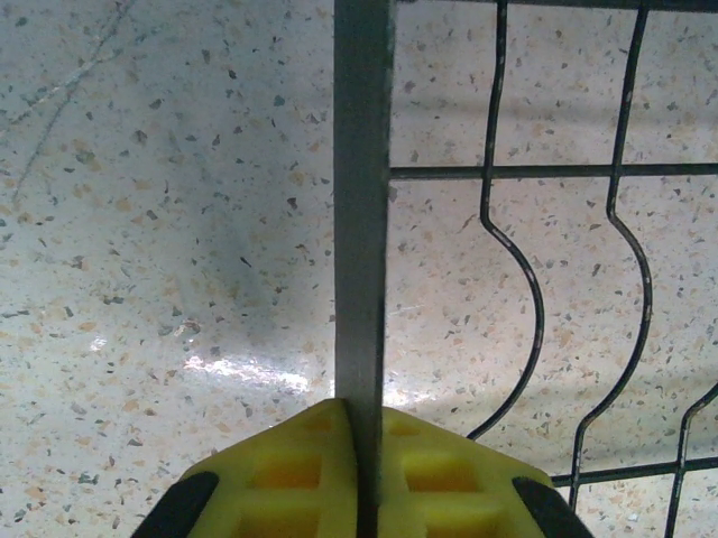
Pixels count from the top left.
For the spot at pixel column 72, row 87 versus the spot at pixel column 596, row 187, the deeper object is the spot at pixel column 596, row 187.
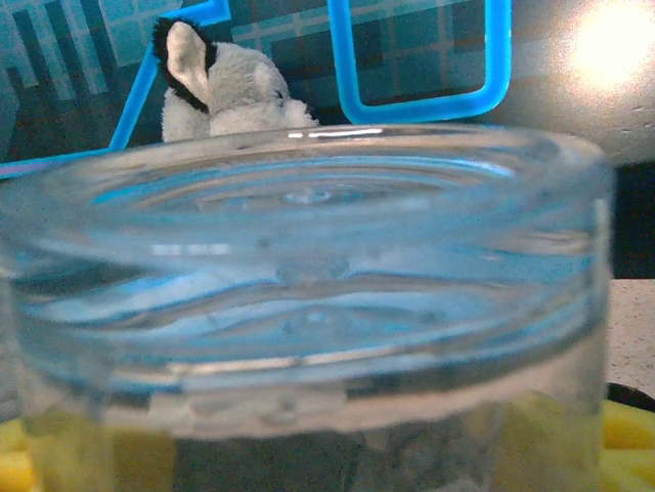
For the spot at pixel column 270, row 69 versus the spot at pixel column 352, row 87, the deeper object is the spot at pixel column 352, row 87.
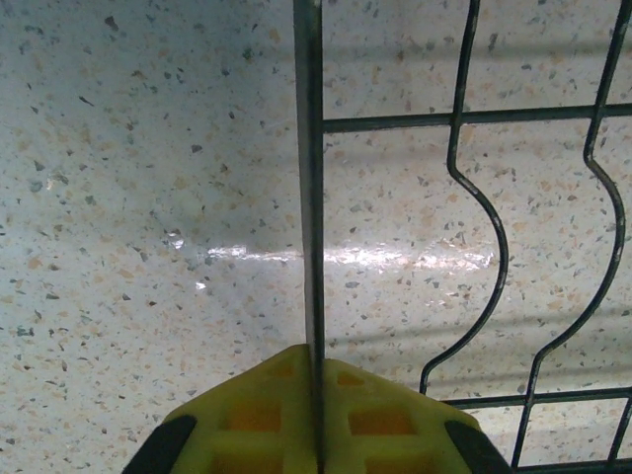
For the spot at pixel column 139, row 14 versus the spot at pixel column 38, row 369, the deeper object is the spot at pixel column 38, row 369.
